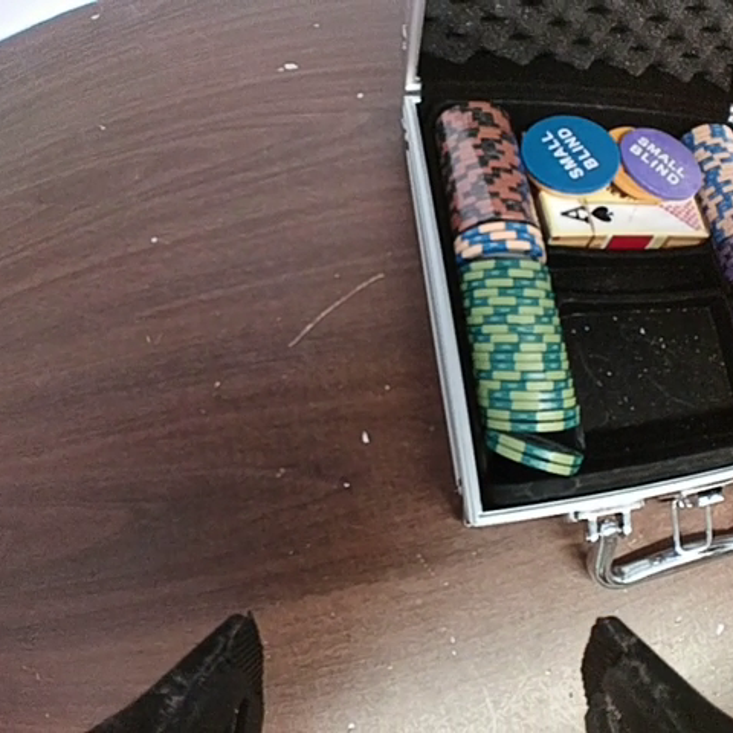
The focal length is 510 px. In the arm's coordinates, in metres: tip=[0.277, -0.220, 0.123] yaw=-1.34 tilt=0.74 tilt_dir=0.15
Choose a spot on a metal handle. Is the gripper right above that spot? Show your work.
Metal handle: at (616, 573)
Going straight down, the gripper lands at: (401, 594)
Error right in the picture ≈ 0.090 m
Error up in the picture ≈ 0.007 m
Picture right, in the arm's axes = (cos(yaw), sin(yaw)) = (cos(-1.34), sin(-1.34)) = (0.229, -0.973)
Picture up, in the arm's axes = (-sin(yaw), cos(yaw)) = (0.973, 0.229)
Move = error right · picture right + error up · picture up = 0.090 · (0.229, -0.973) + 0.007 · (0.973, 0.229) = (0.027, -0.086) m
Target = tip + move = (0.277, -0.220) + (0.027, -0.086) = (0.304, -0.306) m
Distance to move = √(0.027² + (-0.086)²) = 0.090 m
Lined up (within 0.02 m)? 0.090 ≥ 0.02, so no
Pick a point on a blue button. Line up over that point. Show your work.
Blue button: at (573, 159)
Going straight down, the gripper lands at: (401, 594)
Error right in the picture ≈ 0.076 m
Error up in the picture ≈ 0.191 m
Picture right, in the arm's axes = (cos(yaw), sin(yaw)) = (cos(-1.34), sin(-1.34)) = (0.229, -0.973)
Picture up, in the arm's axes = (-sin(yaw), cos(yaw)) = (0.973, 0.229)
Move = error right · picture right + error up · picture up = 0.076 · (0.229, -0.973) + 0.191 · (0.973, 0.229) = (0.203, -0.030) m
Target = tip + move = (0.277, -0.220) + (0.203, -0.030) = (0.480, -0.250) m
Distance to move = √(0.203² + (-0.030)²) = 0.205 m
Lined up to begin with (within 0.02 m)? 0.205 ≥ 0.02, so no
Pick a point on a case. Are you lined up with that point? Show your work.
Case: at (684, 419)
Going straight down, the gripper lands at: (401, 594)
Error right in the picture ≈ 0.134 m
Error up in the picture ≈ 0.074 m
Picture right, in the arm's axes = (cos(yaw), sin(yaw)) = (cos(-1.34), sin(-1.34)) = (0.229, -0.973)
Picture up, in the arm's axes = (-sin(yaw), cos(yaw)) = (0.973, 0.229)
Move = error right · picture right + error up · picture up = 0.134 · (0.229, -0.973) + 0.074 · (0.973, 0.229) = (0.103, -0.113) m
Target = tip + move = (0.277, -0.220) + (0.103, -0.113) = (0.380, -0.333) m
Distance to move = √(0.103² + (-0.113)²) = 0.153 m
Lined up (within 0.02 m)? 0.153 ≥ 0.02, so no
